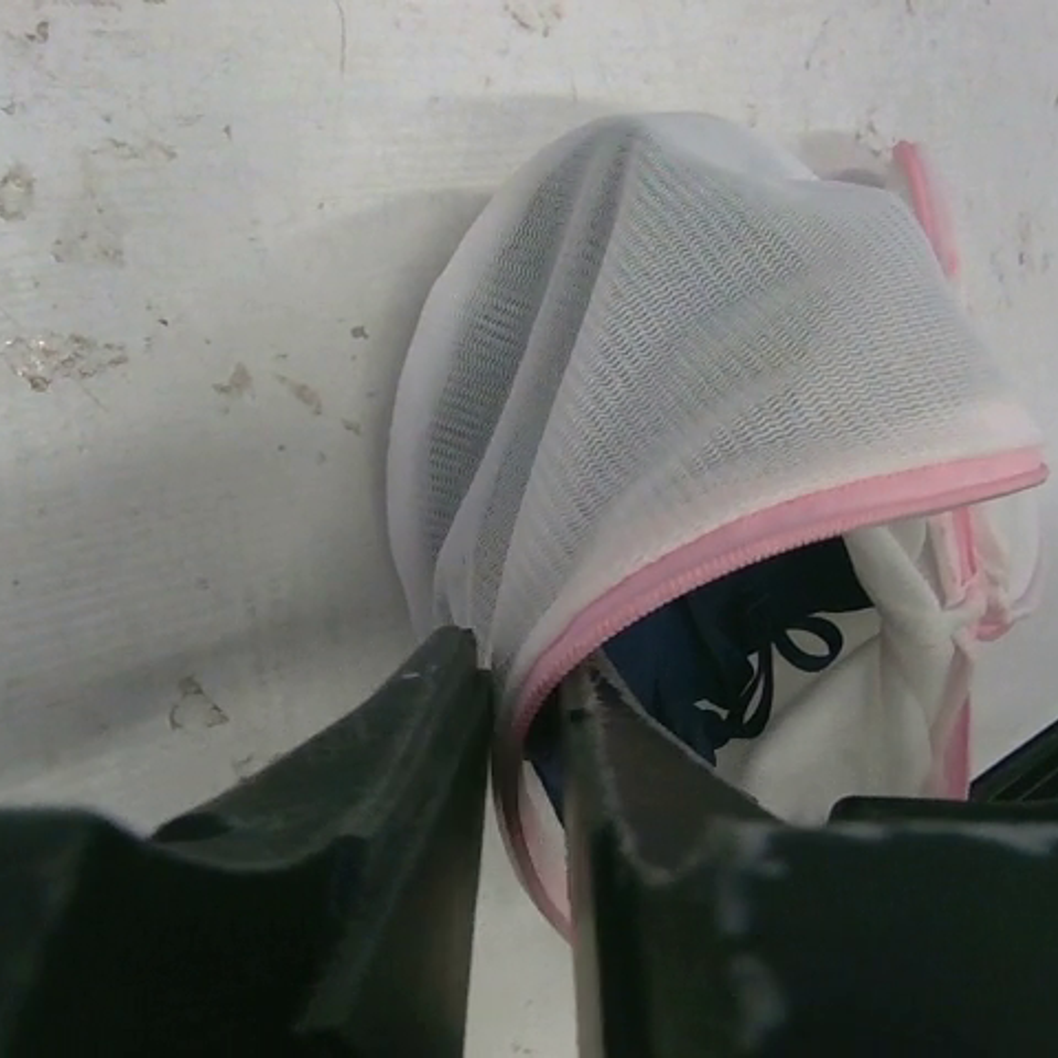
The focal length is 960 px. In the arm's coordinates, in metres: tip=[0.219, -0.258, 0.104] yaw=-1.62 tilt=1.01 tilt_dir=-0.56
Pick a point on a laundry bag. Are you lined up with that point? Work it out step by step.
Laundry bag: at (715, 430)
Where the gripper would land if lowered vertically: (286, 595)
Gap right in the image: about 0.012 m
Gap up in the image: about 0.033 m
Image right, in the arm's axes = (cos(yaw), sin(yaw)) = (cos(-1.62), sin(-1.62)) = (-0.049, -0.999)
Image up, in the arm's axes = (-sin(yaw), cos(yaw)) = (0.999, -0.049)
Move = gap right * image right + gap up * image up = 0.012 * (-0.049, -0.999) + 0.033 * (0.999, -0.049) = (0.032, -0.014) m
Target = tip + move = (0.219, -0.258) + (0.032, -0.014) = (0.251, -0.272) m
Length of the move = sqrt(0.032^2 + (-0.014)^2) = 0.035 m
Lined up (within 0.02 m)? 0.035 >= 0.02, so no
